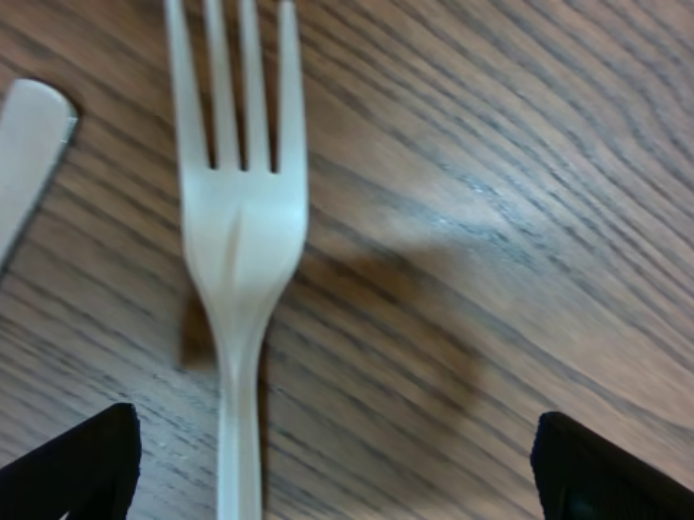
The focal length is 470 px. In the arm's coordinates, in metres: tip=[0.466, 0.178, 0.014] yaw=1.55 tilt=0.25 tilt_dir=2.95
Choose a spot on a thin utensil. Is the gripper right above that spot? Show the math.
Thin utensil: pixel (35, 127)
Going straight down, the gripper lands at: (332, 384)
Offset right in the image ≈ -0.063 m
Offset up in the image ≈ 0.060 m
Image right, in the arm's axes = (cos(yaw), sin(yaw)) = (cos(1.55), sin(1.55)) = (0.021, 1.000)
Image up, in the arm's axes = (-sin(yaw), cos(yaw)) = (-1.000, 0.021)
Move = offset right · image right + offset up · image up = -0.063 · (0.021, 1.000) + 0.060 · (-1.000, 0.021) = (-0.061, -0.062) m
Target = tip + move = (0.466, 0.178) + (-0.061, -0.062) = (0.405, 0.116) m
Length of the move = √((-0.061)² + (-0.062)²) = 0.087 m
Lined up (within 0.02 m)? 0.087 ≥ 0.02, so no
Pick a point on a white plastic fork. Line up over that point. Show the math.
White plastic fork: pixel (243, 204)
Going straight down, the gripper lands at: (332, 384)
Offset right in the image ≈ -0.020 m
Offset up in the image ≈ 0.044 m
Image right, in the arm's axes = (cos(yaw), sin(yaw)) = (cos(1.55), sin(1.55)) = (0.021, 1.000)
Image up, in the arm's axes = (-sin(yaw), cos(yaw)) = (-1.000, 0.021)
Move = offset right · image right + offset up · image up = -0.020 · (0.021, 1.000) + 0.044 · (-1.000, 0.021) = (-0.044, -0.019) m
Target = tip + move = (0.466, 0.178) + (-0.044, -0.019) = (0.422, 0.159) m
Length of the move = √((-0.044)² + (-0.019)²) = 0.048 m
Lined up before the move (within 0.02 m)? 0.048 ≥ 0.02, so no
